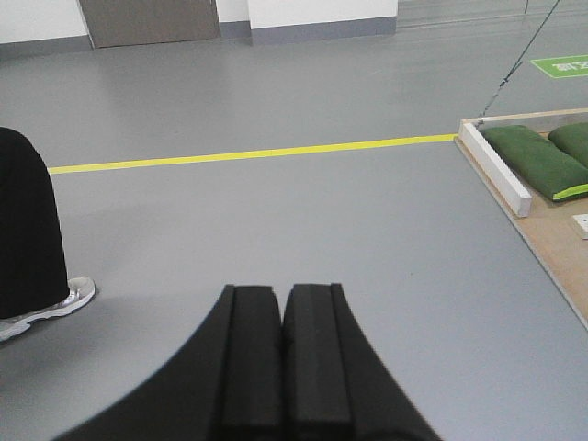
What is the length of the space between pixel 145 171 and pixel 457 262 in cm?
124.5

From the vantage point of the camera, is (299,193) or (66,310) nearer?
(66,310)

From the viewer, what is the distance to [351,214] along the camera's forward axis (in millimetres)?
1534

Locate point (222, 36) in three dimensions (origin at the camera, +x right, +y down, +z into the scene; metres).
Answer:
(-0.433, -1.172, 3.252)

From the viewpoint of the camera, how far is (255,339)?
0.368ft

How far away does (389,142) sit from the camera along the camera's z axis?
1.894 metres

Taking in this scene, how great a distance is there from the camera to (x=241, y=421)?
87mm

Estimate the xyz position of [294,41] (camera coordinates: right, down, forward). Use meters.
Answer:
(0.072, -1.063, 3.050)

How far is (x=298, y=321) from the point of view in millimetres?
116

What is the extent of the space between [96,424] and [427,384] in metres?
1.070

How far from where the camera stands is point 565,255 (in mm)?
1277

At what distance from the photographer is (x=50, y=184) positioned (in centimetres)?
112.7

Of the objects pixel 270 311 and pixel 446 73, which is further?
pixel 446 73

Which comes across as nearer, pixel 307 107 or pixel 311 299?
pixel 311 299

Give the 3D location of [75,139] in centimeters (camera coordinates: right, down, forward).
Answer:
(-98.8, -29.3, 217.8)

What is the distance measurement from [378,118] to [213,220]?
3.153 feet

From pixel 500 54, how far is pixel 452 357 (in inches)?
81.40

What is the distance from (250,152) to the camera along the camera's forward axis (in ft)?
6.373

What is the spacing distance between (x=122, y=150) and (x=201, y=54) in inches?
47.93

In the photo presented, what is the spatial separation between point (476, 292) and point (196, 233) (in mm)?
872

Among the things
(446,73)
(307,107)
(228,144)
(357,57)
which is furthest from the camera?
(357,57)

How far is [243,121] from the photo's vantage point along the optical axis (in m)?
2.179

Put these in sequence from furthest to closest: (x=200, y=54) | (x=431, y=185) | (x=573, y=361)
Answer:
(x=200, y=54) > (x=431, y=185) > (x=573, y=361)
